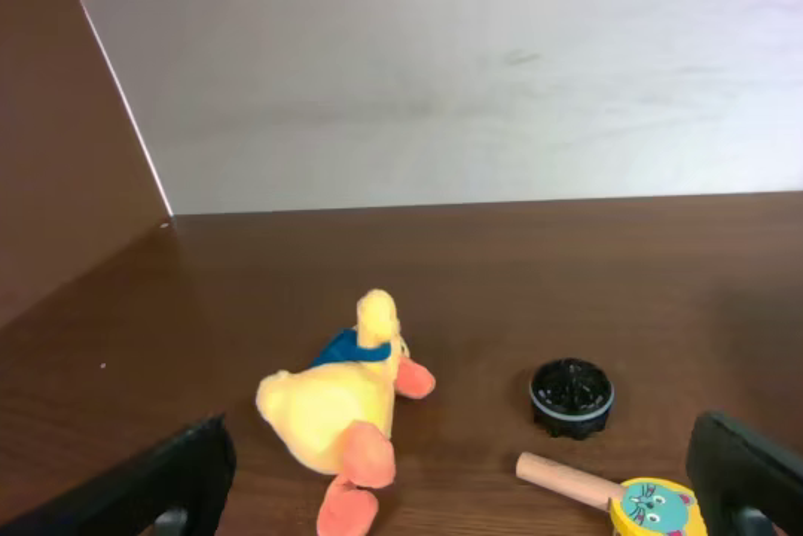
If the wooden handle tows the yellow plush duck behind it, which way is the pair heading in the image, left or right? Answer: right
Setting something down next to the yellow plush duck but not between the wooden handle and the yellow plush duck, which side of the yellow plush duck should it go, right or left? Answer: left
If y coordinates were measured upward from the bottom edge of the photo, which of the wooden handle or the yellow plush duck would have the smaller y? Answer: the wooden handle
